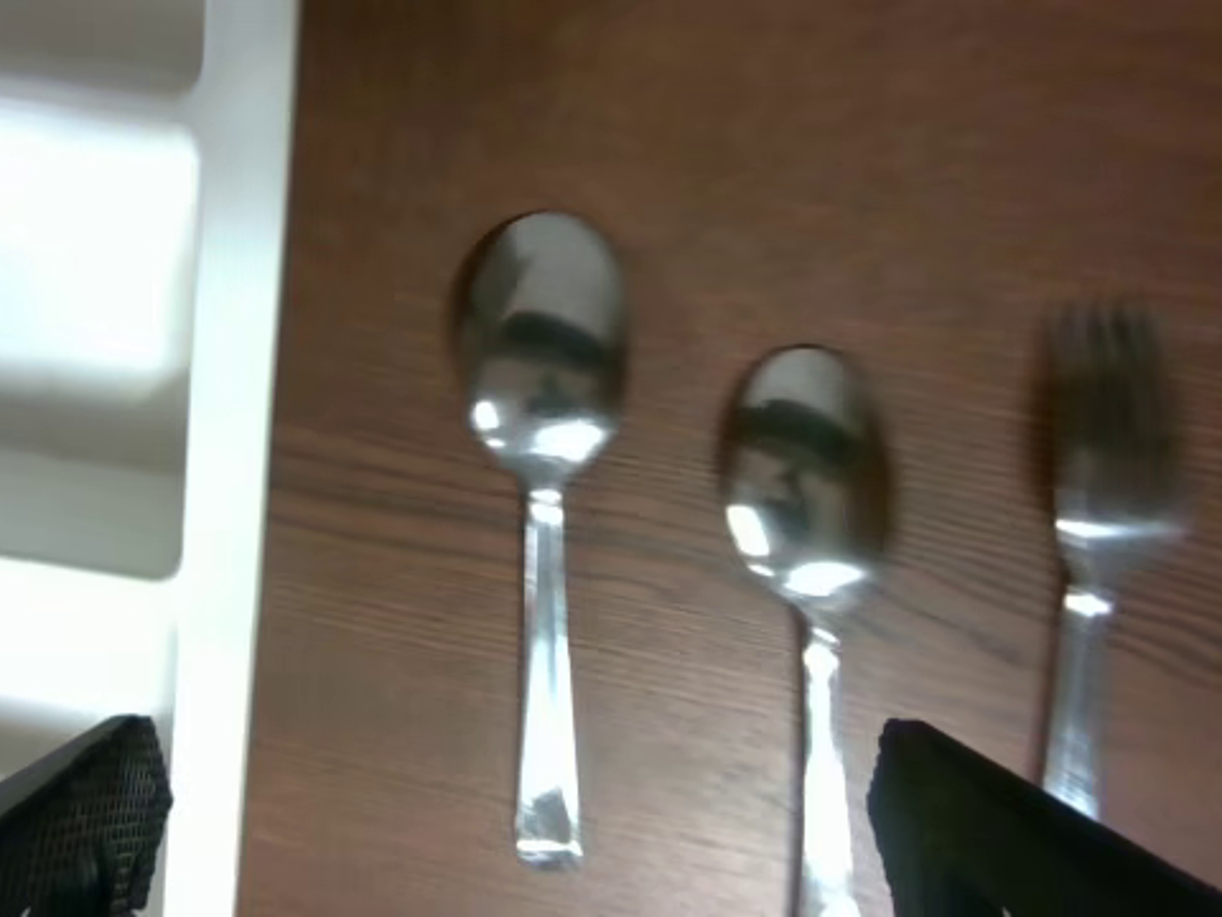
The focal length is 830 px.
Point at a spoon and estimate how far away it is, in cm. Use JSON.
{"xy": [543, 322], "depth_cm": 21.3}
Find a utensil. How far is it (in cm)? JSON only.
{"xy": [1118, 508], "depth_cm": 21.0}
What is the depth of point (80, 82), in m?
0.21
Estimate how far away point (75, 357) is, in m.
0.23
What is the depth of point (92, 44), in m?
0.20
